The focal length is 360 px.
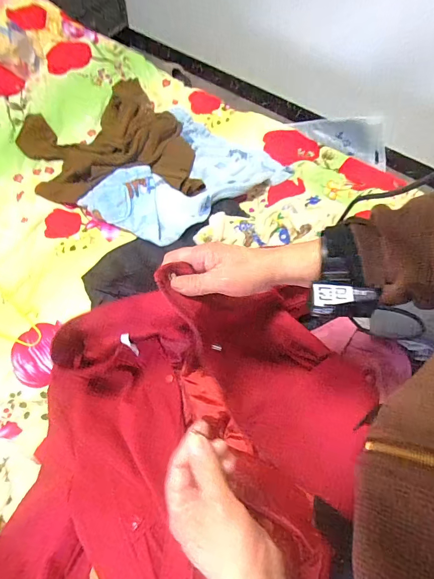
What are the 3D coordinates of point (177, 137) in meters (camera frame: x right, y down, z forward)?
(-0.110, -0.416, 0.989)

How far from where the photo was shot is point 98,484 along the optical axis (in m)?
0.538

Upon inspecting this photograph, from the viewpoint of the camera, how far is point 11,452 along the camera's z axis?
2.216 feet

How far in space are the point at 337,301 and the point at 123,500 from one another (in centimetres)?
42.2

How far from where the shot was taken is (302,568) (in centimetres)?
56.0

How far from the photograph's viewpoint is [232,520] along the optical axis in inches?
11.10

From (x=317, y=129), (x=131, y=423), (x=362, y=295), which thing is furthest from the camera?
(x=317, y=129)

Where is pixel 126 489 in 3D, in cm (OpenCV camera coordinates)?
(-13.4, 29.4, 53.1)

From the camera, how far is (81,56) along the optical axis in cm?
116.3

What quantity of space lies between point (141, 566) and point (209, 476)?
295mm

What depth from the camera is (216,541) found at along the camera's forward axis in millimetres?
276

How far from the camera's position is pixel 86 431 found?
0.598 m

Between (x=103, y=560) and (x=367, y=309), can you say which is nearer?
(x=367, y=309)

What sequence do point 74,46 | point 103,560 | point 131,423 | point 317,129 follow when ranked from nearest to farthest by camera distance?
1. point 103,560
2. point 131,423
3. point 74,46
4. point 317,129

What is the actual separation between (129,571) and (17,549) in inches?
8.03

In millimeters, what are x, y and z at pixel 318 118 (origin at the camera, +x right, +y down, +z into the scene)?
(500, -843, 1780)

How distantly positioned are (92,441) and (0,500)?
8.58 inches

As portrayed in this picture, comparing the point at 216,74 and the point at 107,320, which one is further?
the point at 216,74

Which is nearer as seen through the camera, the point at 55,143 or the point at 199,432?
the point at 199,432

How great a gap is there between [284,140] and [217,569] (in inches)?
41.34

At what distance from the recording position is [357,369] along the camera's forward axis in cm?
71.0

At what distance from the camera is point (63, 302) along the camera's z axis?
82.2cm

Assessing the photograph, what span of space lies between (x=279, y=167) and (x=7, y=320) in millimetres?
790
